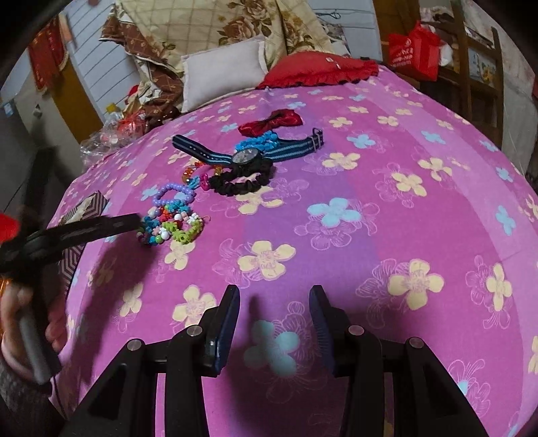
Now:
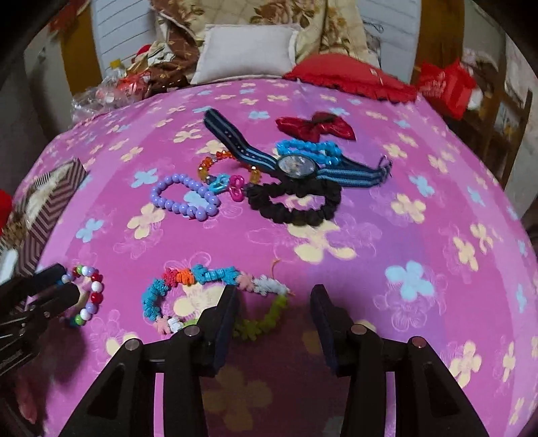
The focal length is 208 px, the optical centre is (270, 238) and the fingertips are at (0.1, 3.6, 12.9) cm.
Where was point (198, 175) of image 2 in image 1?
[182, 180]
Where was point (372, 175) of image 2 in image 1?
[302, 145]
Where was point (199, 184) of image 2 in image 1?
[182, 185]
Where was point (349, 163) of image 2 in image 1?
[285, 142]
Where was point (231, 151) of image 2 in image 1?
[200, 159]
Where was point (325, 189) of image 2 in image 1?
[261, 165]
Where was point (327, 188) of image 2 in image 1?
[261, 164]
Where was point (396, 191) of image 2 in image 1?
[330, 151]
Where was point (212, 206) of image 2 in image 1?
[189, 196]
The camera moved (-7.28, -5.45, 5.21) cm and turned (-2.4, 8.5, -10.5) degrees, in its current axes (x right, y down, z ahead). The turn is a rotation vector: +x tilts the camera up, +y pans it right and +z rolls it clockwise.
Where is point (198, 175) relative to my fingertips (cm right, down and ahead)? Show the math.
Match in image 1: (182, 180)
Lens distortion: too large to triangulate
Depth ≈ 19.5 cm
Right of the camera ≈ -7.4 cm
Down from the camera ≈ -6.4 cm
Offset = (right, down, depth) - fingertips = (-7.4, -6.4, 19.5) - (0.1, 3.6, 12.9) = (-7.5, -10.0, 6.6) cm
Would closing now pinch that exact spot? no
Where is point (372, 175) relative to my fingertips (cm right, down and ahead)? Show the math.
Match in image 1: (302, 145)
Lens distortion: too large to triangulate
Depth ≈ 17.5 cm
Right of the camera ≈ 9.7 cm
Down from the camera ≈ -6.0 cm
Offset = (right, down, depth) - fingertips = (9.7, -6.0, 17.5) - (0.1, 3.6, 12.9) = (9.6, -9.6, 4.6) cm
Would closing now pinch that exact spot? no
